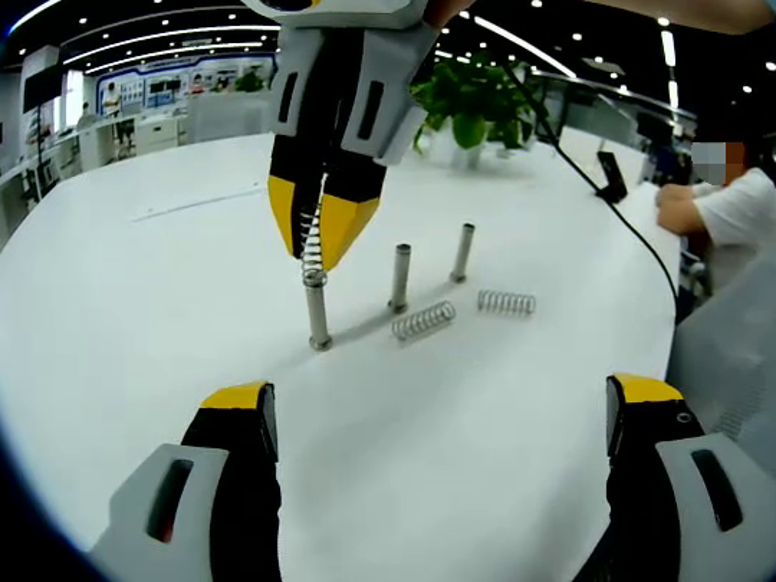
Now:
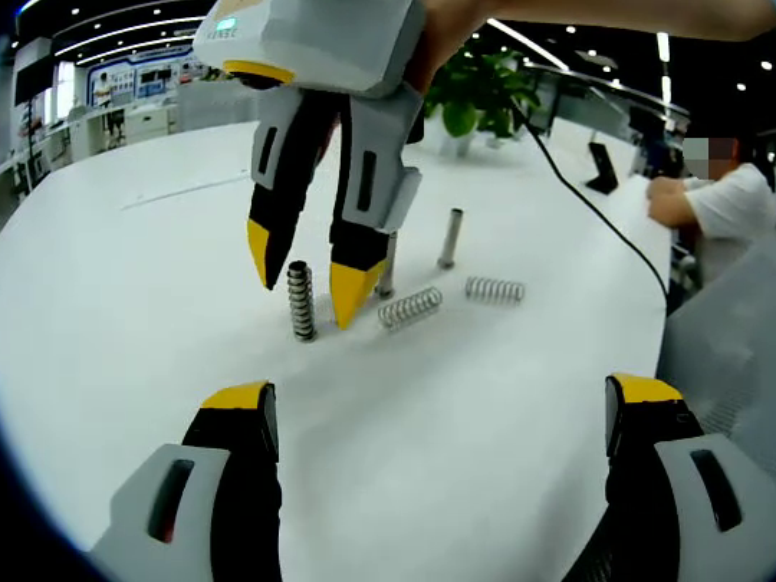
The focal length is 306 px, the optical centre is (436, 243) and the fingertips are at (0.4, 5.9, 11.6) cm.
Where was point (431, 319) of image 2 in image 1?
[443, 332]
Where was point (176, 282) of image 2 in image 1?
[187, 292]
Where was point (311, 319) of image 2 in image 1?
[324, 329]
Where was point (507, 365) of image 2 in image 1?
[517, 377]
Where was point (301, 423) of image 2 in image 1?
[308, 431]
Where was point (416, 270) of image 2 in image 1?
[429, 285]
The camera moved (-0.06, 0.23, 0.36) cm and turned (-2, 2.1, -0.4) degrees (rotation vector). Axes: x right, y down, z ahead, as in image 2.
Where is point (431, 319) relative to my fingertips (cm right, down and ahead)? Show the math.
In image 1: (443, 332)
Lens distortion: small
Without the rotation = (443, 332) rotated by (2, -2.1, 0.4) degrees = (431, 321)
Disparity in y = 321 − 319 = 2 px, too small to triangulate
Estimated depth ≈ 23.5 cm
Right of the camera ≈ -0.4 cm
Down from the camera ≈ 6.0 cm
Offset = (right, down, depth) − fingertips = (-0.4, 6.0, 23.5) − (0.4, 5.9, 11.6) = (-0.8, 0.1, 11.9) cm
Between the fingers? no
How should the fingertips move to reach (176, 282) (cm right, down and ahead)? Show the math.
In image 1: (187, 292)
Lens distortion: too large to triangulate
Estimated depth ≈ 19.7 cm
Right of the camera ≈ -23.3 cm
Down from the camera ≈ 3.5 cm
Offset = (right, down, depth) − fingertips = (-23.3, 3.5, 19.7) − (0.4, 5.9, 11.6) = (-23.7, -2.4, 8.1) cm
Between the fingers? no
